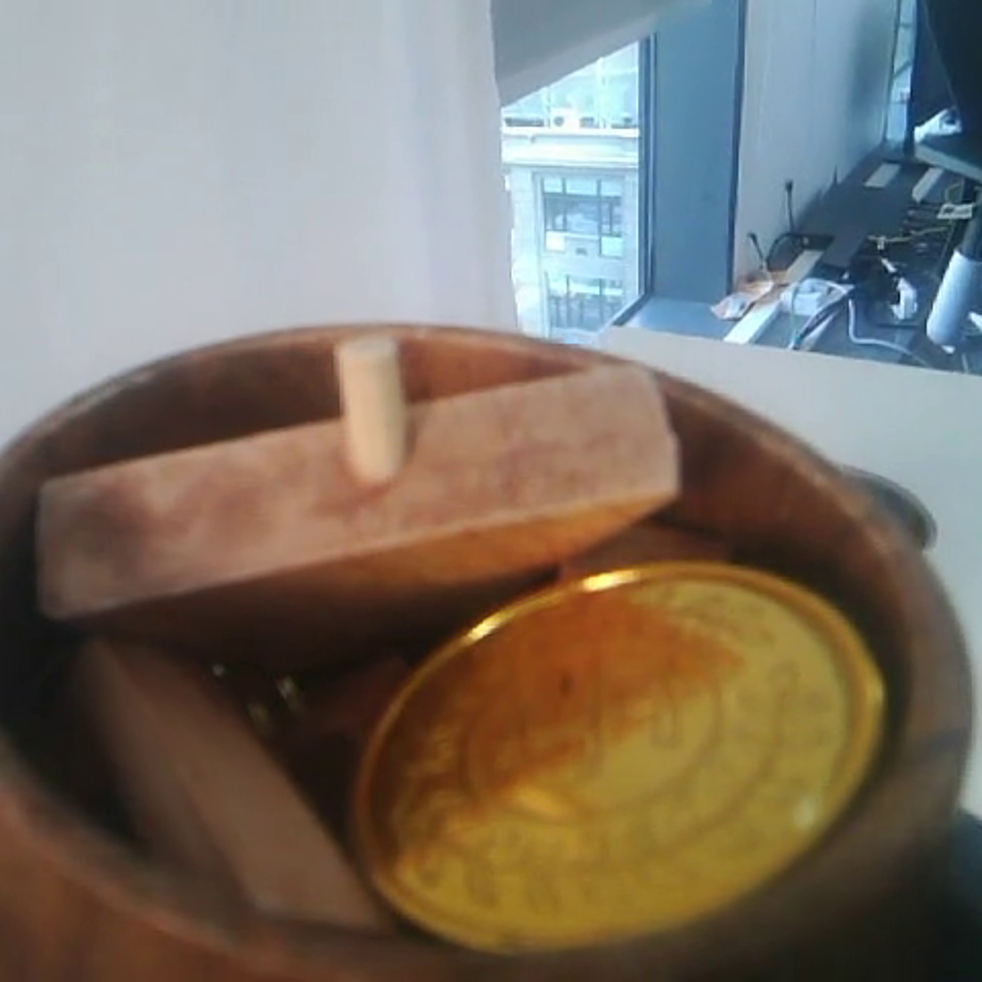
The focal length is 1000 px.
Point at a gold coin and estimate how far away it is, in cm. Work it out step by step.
Pixel: (620, 760)
Endpoints: (354, 835), (882, 677)
Apparent span = sqrt((882 - 354)**2 + (835 - 677)**2) = 551 px
Actual span ~ 4.2 cm
Distance from the camera = focal length * actual span / apparent span = 1000 * 4.2 / 551 = 7.6 cm
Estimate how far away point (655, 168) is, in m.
2.327
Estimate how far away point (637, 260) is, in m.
2.429
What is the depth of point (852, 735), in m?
0.076
